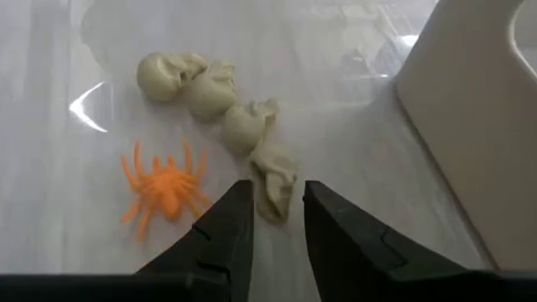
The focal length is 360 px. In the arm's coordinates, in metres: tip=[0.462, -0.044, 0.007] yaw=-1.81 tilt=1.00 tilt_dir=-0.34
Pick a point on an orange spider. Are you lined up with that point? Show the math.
Orange spider: pixel (166, 187)
Where the gripper would land if it went straight down: (286, 203)
Error right in the picture ≈ -0.037 m
Error up in the picture ≈ 0.003 m
Picture right, in the arm's axes = (cos(yaw), sin(yaw)) = (cos(-1.81), sin(-1.81)) = (-0.237, -0.972)
Picture up, in the arm's axes = (-sin(yaw), cos(yaw)) = (0.972, -0.237)
Move = error right × picture right + error up × picture up = -0.037 × (-0.237, -0.972) + 0.003 × (0.972, -0.237) = (0.012, 0.035) m
New position = tip + move = (0.462, -0.044) + (0.012, 0.035) = (0.474, -0.009) m
Distance to move = √(0.012² + 0.035²) = 0.037 m
Lined up (within 0.02 m)? 0.037 ≥ 0.02, so no
